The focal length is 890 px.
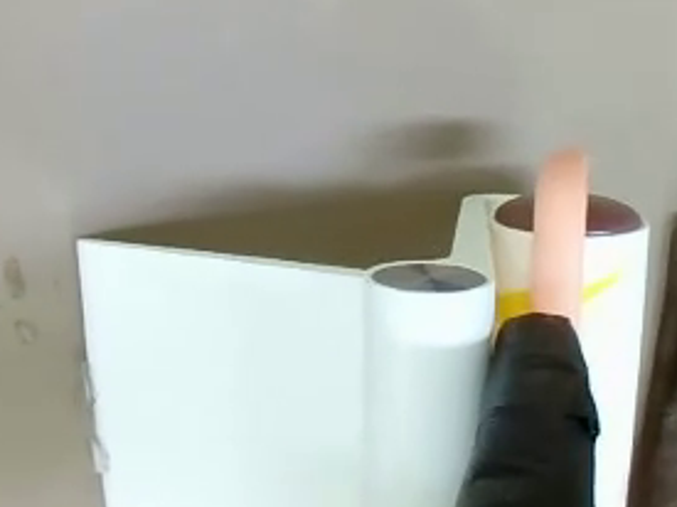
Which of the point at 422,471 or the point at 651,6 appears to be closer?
the point at 422,471

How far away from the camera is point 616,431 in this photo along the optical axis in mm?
243

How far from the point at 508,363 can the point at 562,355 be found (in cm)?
1.0

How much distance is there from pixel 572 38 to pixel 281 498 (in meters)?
0.171

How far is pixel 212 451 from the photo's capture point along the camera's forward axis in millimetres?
214

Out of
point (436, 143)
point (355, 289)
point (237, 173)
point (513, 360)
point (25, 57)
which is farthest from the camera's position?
point (436, 143)

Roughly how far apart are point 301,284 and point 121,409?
0.221 ft

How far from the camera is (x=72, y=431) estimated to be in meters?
0.234

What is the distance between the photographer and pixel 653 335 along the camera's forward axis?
1.043 feet

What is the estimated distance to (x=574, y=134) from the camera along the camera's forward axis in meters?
0.284

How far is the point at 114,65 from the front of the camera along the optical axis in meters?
0.221

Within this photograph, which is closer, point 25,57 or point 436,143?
point 25,57

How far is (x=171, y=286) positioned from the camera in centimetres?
21.1

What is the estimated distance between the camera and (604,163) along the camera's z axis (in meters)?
0.292

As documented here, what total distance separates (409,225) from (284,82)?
0.058 meters

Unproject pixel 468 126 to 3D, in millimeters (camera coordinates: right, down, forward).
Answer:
(39, -39, 267)

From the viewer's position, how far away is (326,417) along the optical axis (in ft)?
0.643

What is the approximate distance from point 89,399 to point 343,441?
3.09 inches

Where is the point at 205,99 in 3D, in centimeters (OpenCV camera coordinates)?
(-3.5, -4.1, 23.3)

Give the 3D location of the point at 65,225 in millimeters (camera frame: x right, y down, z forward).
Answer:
(-70, -8, 224)

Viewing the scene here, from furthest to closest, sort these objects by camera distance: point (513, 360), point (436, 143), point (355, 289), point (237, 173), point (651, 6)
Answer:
point (651, 6) → point (436, 143) → point (237, 173) → point (355, 289) → point (513, 360)

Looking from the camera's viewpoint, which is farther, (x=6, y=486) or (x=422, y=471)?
(x=6, y=486)
